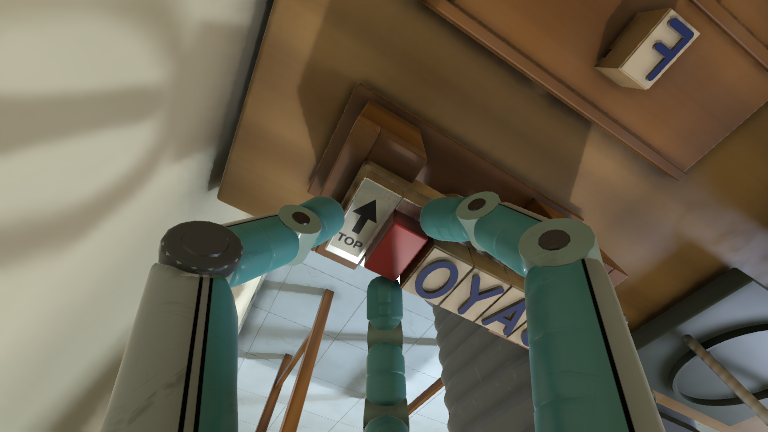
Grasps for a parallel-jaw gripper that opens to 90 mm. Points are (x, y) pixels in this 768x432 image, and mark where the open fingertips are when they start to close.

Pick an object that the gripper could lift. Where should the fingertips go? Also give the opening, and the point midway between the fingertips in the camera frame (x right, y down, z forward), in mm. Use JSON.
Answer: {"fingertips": [[595, 86], [678, 11]], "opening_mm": 47, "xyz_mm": [140, -92, 161]}

